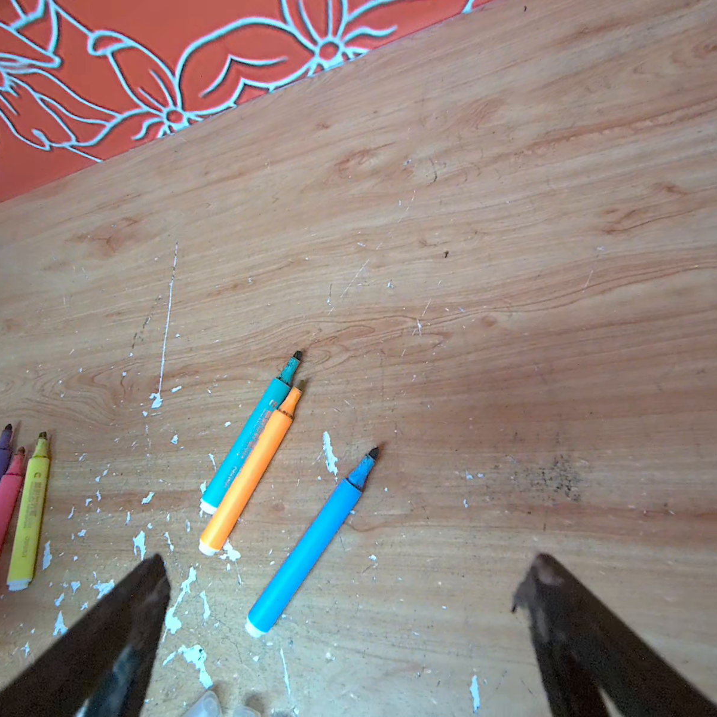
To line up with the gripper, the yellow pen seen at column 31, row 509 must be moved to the right in this image.
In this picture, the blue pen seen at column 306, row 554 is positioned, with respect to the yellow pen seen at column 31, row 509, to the right.
